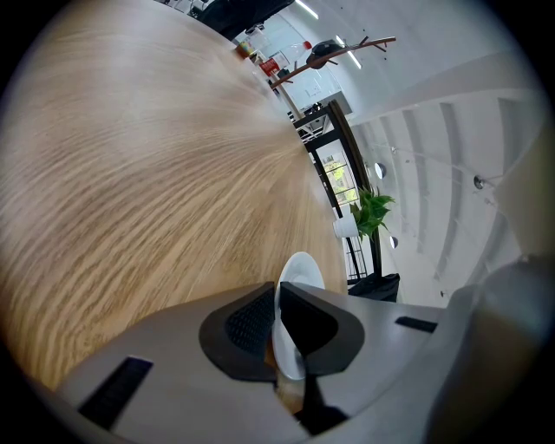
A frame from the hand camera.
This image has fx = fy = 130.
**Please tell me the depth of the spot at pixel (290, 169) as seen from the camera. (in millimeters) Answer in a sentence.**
The distance between the lens and the spot at pixel (290, 169) is 271 mm.

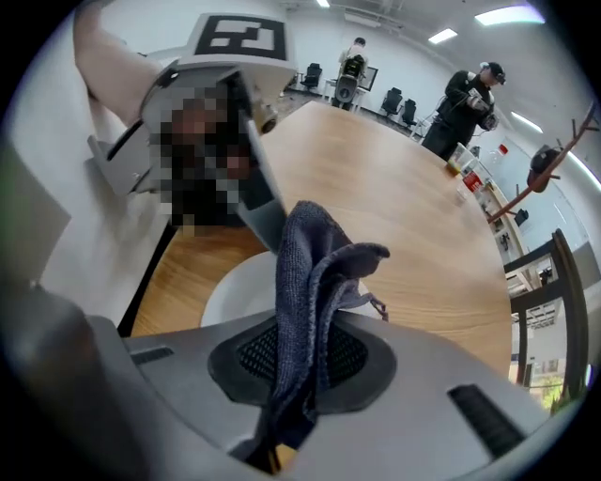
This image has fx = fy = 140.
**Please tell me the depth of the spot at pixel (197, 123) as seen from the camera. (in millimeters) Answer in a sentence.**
The distance between the lens and the spot at pixel (197, 123) is 58 mm.

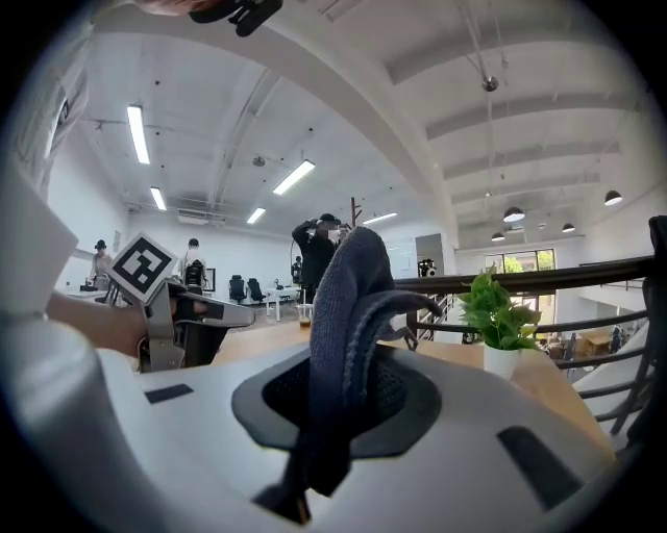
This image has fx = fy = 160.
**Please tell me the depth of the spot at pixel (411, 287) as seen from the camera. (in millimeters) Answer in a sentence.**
The distance between the lens and the spot at pixel (411, 287) is 741 mm.

